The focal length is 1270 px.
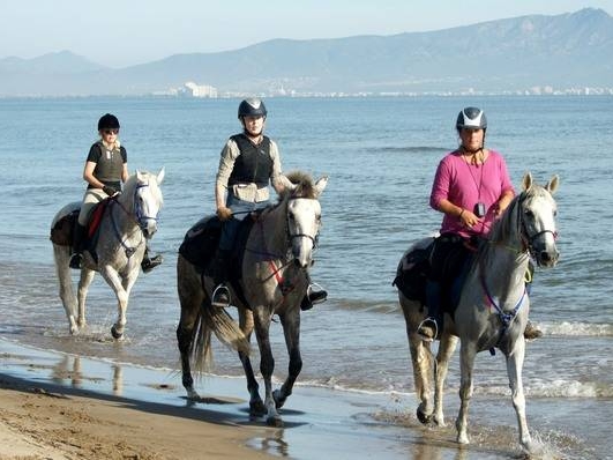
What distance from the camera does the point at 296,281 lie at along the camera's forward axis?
10938mm

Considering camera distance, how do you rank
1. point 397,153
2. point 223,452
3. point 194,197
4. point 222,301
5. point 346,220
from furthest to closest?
point 397,153 → point 194,197 → point 346,220 → point 222,301 → point 223,452

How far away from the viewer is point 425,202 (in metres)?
35.6

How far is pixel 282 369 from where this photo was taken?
14002 millimetres

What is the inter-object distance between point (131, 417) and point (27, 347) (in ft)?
16.0

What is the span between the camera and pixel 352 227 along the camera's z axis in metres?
29.6

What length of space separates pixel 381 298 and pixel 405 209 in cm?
1465

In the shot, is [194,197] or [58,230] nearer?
[58,230]

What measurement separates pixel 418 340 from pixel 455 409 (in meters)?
1.22

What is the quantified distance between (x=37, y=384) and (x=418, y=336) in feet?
12.8

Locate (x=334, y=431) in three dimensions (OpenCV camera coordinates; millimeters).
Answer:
(234, 1701, 10686)

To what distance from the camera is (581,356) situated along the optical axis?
14.5m

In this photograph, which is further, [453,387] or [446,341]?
[453,387]

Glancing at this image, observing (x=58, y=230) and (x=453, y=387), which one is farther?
(x=58, y=230)

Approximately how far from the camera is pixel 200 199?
38.9 metres

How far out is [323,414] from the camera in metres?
11.6

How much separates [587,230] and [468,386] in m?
18.5

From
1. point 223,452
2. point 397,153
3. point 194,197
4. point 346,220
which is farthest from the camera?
point 397,153

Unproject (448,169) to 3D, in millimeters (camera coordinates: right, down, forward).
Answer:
(1123, -479, 10001)

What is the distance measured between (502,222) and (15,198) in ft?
110

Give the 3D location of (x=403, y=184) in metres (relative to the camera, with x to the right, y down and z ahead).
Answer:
(3.34, -1.57, 43.57)

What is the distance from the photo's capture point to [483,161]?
33.1 feet

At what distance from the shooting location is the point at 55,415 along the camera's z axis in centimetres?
1024
